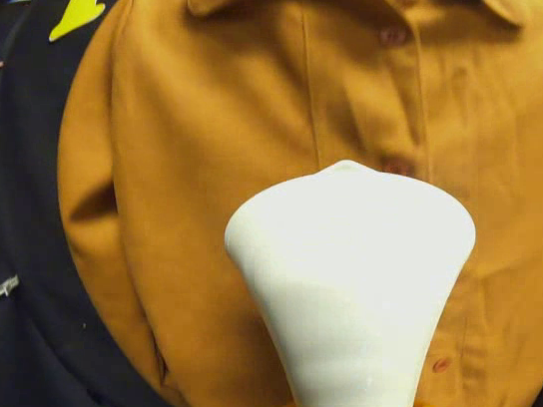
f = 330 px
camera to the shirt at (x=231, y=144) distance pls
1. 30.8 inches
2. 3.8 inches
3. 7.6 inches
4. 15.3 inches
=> 3
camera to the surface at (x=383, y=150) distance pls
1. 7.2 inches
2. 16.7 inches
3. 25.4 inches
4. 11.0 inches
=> 1
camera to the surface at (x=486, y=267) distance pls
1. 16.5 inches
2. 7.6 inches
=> 2
